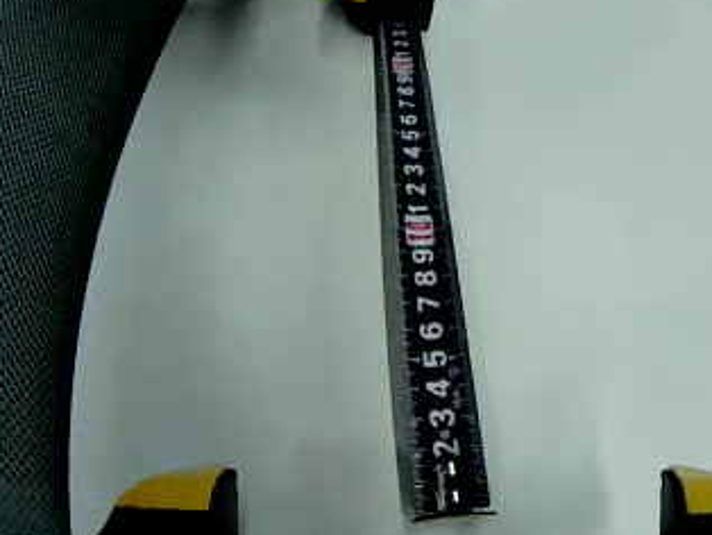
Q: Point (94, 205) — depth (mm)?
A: 246 millimetres
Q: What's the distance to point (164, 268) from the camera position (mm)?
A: 205 millimetres
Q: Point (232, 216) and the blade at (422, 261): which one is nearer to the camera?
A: the blade at (422, 261)
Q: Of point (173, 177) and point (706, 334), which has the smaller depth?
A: point (706, 334)
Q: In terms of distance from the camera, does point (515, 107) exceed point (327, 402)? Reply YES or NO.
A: YES
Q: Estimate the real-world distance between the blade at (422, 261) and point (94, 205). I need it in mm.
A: 194 millimetres
